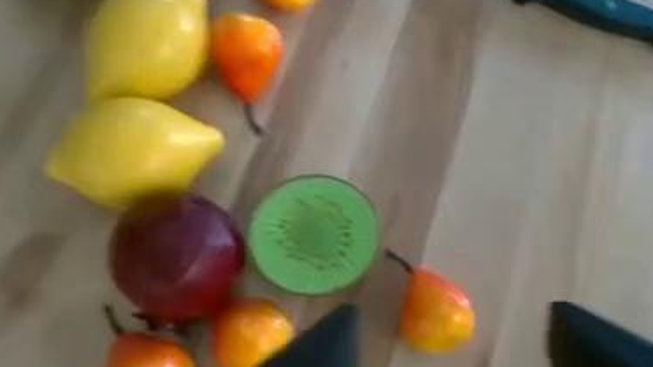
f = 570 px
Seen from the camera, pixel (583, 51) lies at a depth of two hundred ninety-eight millimetres.
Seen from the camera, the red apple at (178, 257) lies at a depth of two hundred eight millimetres.
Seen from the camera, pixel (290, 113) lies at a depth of two hundred seventy-four millimetres.
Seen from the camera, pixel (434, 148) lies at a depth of two hundred seventy-four millimetres.
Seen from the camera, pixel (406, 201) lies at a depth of two hundred sixty-five millimetres.
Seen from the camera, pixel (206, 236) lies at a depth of two hundred fourteen millimetres.
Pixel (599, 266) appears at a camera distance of two hundred sixty-two millimetres.
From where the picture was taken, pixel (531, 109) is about two hundred eighty-five millimetres away.
